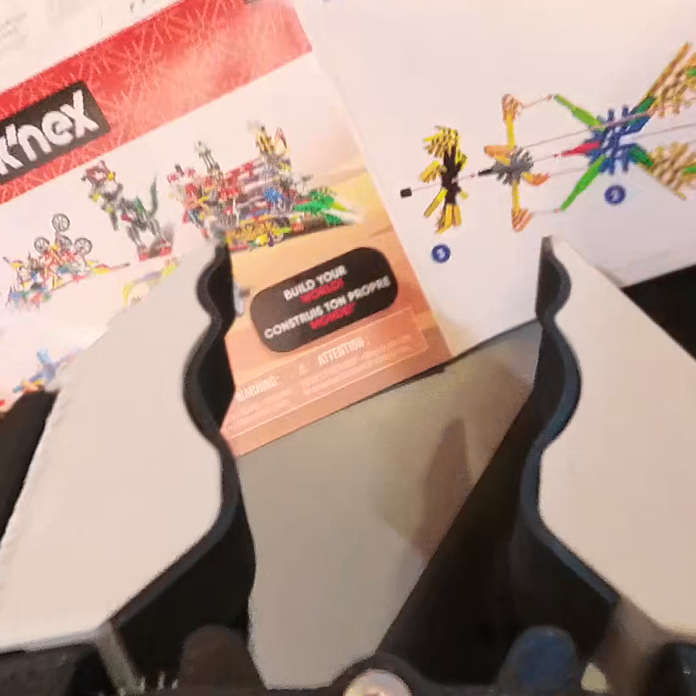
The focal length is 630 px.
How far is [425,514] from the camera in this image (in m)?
0.22

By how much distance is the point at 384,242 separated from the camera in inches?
9.05

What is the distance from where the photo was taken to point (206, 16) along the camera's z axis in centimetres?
22.4

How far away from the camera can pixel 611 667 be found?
68mm

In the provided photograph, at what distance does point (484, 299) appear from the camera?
0.23 metres

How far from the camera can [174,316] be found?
10.7 centimetres

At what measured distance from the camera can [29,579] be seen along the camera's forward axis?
0.228 ft

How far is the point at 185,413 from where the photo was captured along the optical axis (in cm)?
8.8

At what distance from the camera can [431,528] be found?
218 mm
